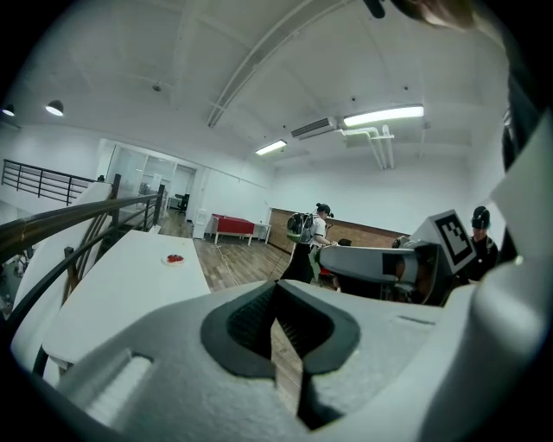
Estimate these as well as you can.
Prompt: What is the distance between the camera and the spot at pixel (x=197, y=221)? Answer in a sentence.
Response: The spot at pixel (x=197, y=221) sits about 3.38 m away.

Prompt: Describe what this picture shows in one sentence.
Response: A fisheye view past a gripper's dark jaws shows a white-walled room with a white table holding a small plate of something red, a dark railing on the left, and people in the background.

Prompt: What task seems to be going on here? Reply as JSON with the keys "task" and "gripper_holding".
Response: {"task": "unclear, possibly approaching the small red item on the white table", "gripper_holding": null}

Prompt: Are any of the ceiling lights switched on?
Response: Yes, they are.

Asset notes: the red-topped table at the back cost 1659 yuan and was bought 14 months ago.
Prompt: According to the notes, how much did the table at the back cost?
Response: 1659 yuan

